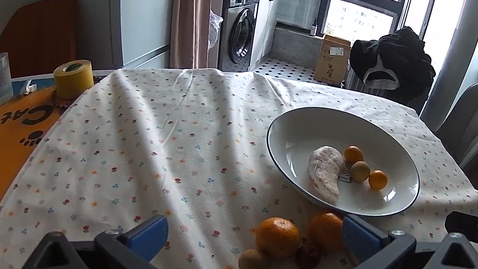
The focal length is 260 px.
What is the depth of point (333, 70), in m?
2.409
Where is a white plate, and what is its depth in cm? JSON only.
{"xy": [301, 130], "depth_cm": 37.0}
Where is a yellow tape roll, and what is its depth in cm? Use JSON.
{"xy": [74, 76], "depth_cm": 38.2}
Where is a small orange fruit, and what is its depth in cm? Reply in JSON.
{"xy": [278, 238], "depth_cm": 21.8}
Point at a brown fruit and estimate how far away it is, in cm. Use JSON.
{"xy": [254, 263], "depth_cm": 20.7}
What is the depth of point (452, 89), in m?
1.050
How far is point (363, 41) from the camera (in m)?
1.182
